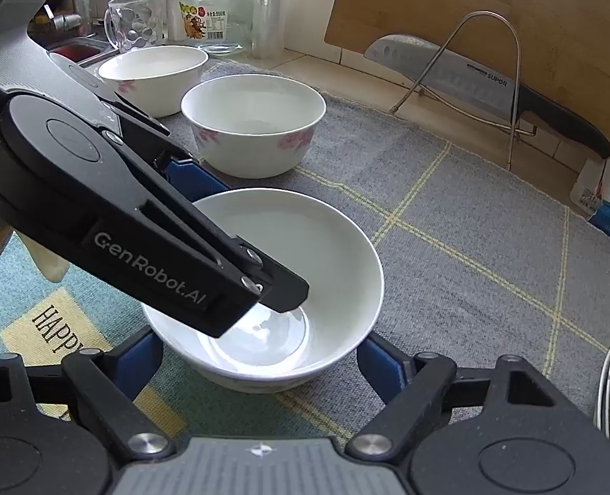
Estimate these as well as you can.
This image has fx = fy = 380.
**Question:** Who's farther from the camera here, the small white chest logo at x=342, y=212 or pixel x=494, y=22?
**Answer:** not found

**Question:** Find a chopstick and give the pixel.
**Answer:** not in the image

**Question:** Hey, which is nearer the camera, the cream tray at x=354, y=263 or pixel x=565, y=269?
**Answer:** can't see any cream tray

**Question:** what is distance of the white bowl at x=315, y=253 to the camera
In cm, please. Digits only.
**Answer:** 18.4

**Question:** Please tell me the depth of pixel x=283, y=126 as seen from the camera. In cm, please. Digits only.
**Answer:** 31.7

